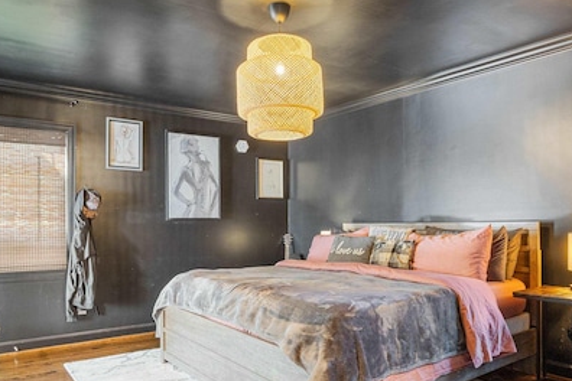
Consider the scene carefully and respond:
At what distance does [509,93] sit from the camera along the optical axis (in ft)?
13.1

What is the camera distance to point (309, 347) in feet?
7.47

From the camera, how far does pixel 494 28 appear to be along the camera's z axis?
339cm

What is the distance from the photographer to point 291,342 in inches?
93.1

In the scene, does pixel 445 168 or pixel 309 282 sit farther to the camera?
pixel 445 168

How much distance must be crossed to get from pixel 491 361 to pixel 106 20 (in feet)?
11.6

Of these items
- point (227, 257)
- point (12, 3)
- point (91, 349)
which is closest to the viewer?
point (12, 3)

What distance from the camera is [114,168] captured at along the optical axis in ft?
16.3

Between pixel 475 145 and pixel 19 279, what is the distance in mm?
4505

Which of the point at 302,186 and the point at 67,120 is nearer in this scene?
the point at 67,120

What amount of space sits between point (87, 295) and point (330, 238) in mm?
2532

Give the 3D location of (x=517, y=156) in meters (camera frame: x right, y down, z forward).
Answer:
(1.95, -0.28, 3.90)

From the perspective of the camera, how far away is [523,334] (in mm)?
3458

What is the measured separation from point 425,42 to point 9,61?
3.43 metres

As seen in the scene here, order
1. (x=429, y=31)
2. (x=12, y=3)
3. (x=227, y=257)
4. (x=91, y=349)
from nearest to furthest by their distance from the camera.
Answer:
1. (x=12, y=3)
2. (x=429, y=31)
3. (x=91, y=349)
4. (x=227, y=257)

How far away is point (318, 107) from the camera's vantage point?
9.83ft

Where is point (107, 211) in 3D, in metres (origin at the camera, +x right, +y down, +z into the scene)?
(-1.93, 0.24, 4.91)

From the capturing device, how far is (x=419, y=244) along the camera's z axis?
12.8ft

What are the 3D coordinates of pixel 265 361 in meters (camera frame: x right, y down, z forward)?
(-0.12, 0.99, 2.58)

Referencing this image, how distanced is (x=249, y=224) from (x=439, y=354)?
3597 mm

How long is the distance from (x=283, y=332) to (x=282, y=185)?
390 centimetres

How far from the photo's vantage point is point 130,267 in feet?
16.5
